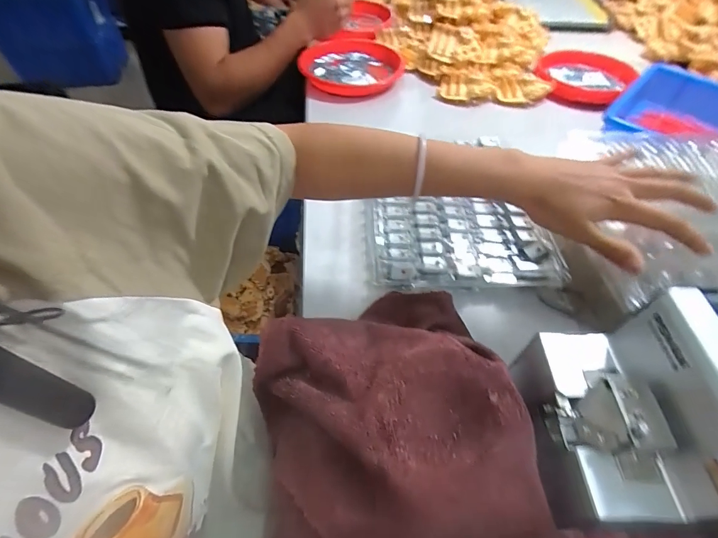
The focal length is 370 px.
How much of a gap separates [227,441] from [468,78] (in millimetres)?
710

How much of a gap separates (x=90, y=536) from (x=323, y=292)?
26.4 centimetres

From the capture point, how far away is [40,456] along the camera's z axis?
0.17 meters

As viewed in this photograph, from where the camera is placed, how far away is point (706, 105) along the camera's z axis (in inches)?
26.82

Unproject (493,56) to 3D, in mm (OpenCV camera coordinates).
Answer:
(267, -422, 727)

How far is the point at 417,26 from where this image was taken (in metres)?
0.83

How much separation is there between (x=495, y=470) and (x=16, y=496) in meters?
0.26

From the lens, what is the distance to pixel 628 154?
1.174 ft

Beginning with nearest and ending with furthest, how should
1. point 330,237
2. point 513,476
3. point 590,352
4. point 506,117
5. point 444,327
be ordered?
point 513,476 → point 590,352 → point 444,327 → point 330,237 → point 506,117

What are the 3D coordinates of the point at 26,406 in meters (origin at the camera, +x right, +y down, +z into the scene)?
(-0.148, 0.061, 0.163)

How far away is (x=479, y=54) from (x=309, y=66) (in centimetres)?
34.8

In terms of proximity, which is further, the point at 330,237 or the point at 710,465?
the point at 330,237

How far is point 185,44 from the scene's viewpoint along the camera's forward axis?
70.3 cm

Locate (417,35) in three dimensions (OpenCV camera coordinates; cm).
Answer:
(12.9, -51.7, 80.9)

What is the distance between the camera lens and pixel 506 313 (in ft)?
1.33

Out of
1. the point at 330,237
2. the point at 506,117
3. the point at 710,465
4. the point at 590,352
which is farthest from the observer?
the point at 506,117

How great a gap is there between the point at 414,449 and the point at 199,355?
0.17 meters

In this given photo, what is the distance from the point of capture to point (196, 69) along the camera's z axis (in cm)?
75.1

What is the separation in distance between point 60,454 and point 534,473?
0.900 ft

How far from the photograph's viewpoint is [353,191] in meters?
0.35

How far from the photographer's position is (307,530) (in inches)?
10.47

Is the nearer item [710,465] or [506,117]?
[710,465]

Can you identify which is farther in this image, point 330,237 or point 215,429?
point 330,237
